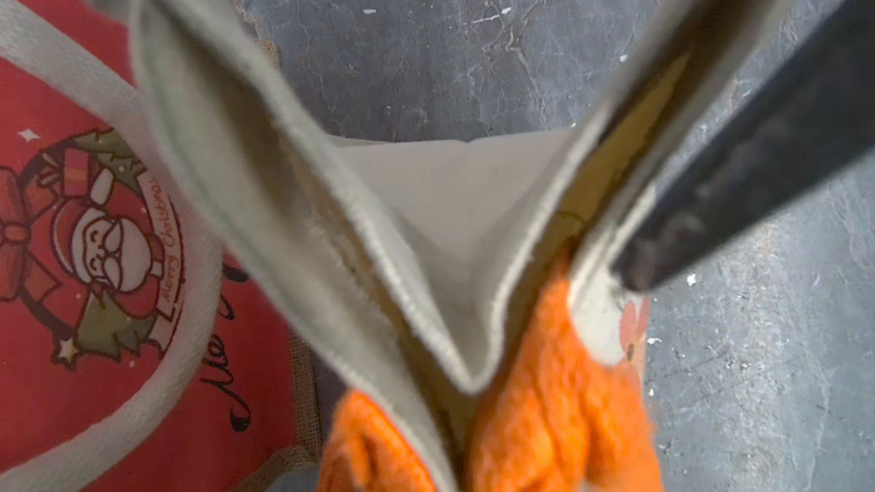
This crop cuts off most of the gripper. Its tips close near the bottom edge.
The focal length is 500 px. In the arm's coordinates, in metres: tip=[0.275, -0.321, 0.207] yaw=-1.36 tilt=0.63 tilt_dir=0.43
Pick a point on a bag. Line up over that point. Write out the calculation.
Bag: pixel (33, 383)
Spot straight below the gripper: (514, 351)
Gap right in the picture ≈ -0.161 m
Gap up in the picture ≈ 0.005 m (measured in the arm's xy plane; from this camera angle, the point appears below the landing spot)
Picture right, in the arm's axes = (cos(yaw), sin(yaw)) = (cos(-1.36), sin(-1.36)) = (0.209, -0.978)
Picture up, in the arm's axes = (-sin(yaw), cos(yaw)) = (0.978, 0.209)
Move = gap right × picture right + gap up × picture up = -0.161 × (0.209, -0.978) + 0.005 × (0.978, 0.209) = (-0.029, 0.159) m
Target = tip + move = (0.275, -0.321) + (-0.029, 0.159) = (0.246, -0.162) m
Distance to move = √((-0.029)² + 0.159²) = 0.162 m
Lined up already (within 0.02 m)? 0.162 ≥ 0.02, so no
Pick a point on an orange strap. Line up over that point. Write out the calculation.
Orange strap: pixel (370, 460)
Spot straight below the gripper: (514, 351)
Gap right in the picture ≈ -0.007 m
Gap up in the picture ≈ 0.016 m (measured in the arm's xy plane; from this camera angle, the point appears below the landing spot)
Picture right, in the arm's axes = (cos(yaw), sin(yaw)) = (cos(-1.36), sin(-1.36)) = (0.209, -0.978)
Picture up, in the arm's axes = (-sin(yaw), cos(yaw)) = (0.978, 0.209)
Move = gap right × picture right + gap up × picture up = -0.007 × (0.209, -0.978) + 0.016 × (0.978, 0.209) = (0.014, 0.010) m
Target = tip + move = (0.275, -0.321) + (0.014, 0.010) = (0.289, -0.311) m
Distance to move = √(0.014² + 0.010²) = 0.017 m
Lined up already (within 0.02 m)? 0.017 < 0.02, so yes
